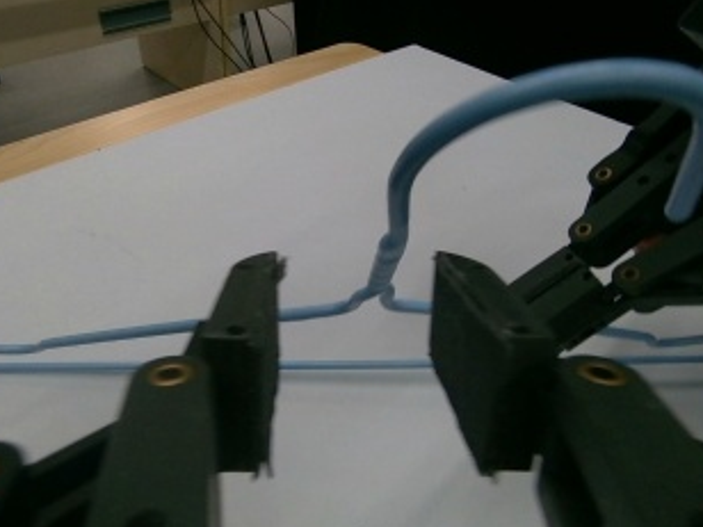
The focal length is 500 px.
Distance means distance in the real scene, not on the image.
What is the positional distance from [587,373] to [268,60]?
5.829ft

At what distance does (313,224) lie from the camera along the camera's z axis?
33.4 centimetres

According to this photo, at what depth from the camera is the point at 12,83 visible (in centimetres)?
166.9

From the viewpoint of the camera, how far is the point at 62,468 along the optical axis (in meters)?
0.06

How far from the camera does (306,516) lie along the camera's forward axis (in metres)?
0.20

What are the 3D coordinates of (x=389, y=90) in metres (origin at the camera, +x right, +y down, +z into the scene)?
(0.036, -0.173, 0.500)

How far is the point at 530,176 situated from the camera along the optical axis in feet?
1.31

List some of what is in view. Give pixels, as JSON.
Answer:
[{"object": "blue wire hanger", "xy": [370, 293]}]

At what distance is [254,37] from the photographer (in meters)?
1.66

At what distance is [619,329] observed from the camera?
287 mm

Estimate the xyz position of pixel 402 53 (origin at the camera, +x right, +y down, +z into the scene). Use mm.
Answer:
(58, -244, 581)

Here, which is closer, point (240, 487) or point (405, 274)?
point (240, 487)

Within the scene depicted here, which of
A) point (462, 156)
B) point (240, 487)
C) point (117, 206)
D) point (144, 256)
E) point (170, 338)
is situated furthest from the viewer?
point (462, 156)

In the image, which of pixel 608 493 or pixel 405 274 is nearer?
pixel 608 493

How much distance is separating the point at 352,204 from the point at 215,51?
1.38 metres

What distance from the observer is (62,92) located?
1.65 metres

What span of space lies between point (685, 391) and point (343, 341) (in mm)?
172

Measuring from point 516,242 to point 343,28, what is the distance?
103.8 centimetres
